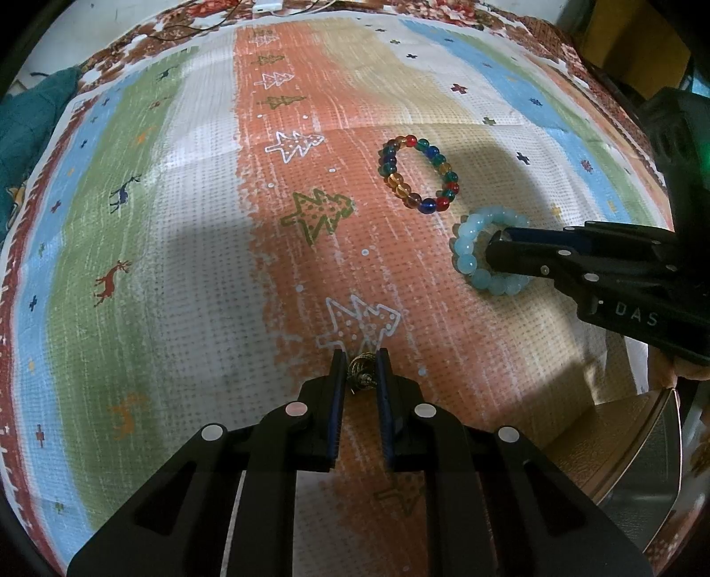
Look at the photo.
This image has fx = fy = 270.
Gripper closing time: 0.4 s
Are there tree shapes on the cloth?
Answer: Yes, several
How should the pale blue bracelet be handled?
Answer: Gently, without stretching it
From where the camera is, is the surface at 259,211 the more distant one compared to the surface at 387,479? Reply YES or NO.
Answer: YES
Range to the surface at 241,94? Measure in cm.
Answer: 19.3 cm
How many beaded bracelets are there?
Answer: There are two beaded bracelets.
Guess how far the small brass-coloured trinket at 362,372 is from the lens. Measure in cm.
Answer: 12.1 cm
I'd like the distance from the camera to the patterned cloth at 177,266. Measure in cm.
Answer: 12.9 cm
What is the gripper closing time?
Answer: 0.4 s
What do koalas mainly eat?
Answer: Eucalyptus leaves
